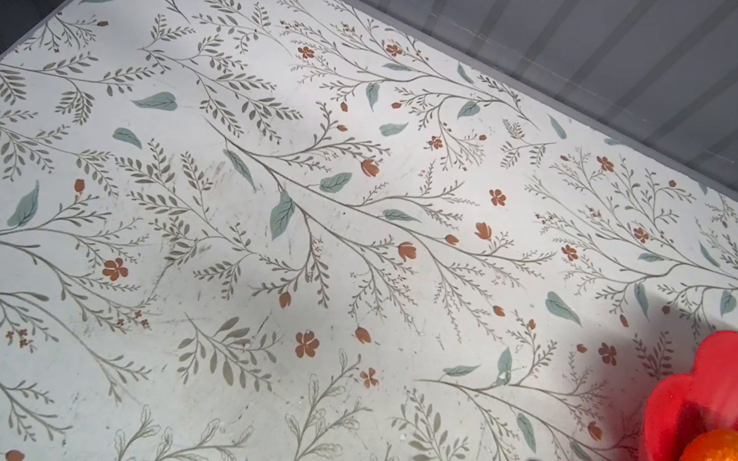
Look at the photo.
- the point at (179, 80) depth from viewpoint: 31.1 cm.
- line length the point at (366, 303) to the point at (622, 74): 38.1 cm.
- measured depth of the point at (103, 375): 19.9 cm.
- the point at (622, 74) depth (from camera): 46.1 cm.
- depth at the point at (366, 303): 27.3 cm.
